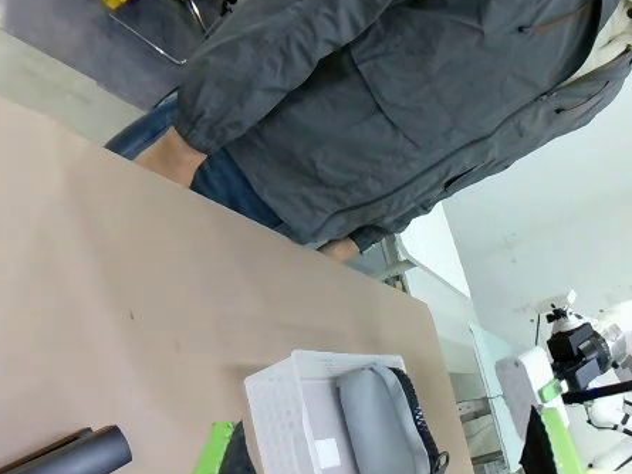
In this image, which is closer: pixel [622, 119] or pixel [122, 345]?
Pretty sure it's pixel [122, 345].

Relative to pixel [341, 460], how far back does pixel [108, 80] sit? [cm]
114.3 cm more distance.

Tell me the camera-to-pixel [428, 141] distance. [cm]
Roughly 64.0 cm.

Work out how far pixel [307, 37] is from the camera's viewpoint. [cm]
Somewhere near 51.0 cm.

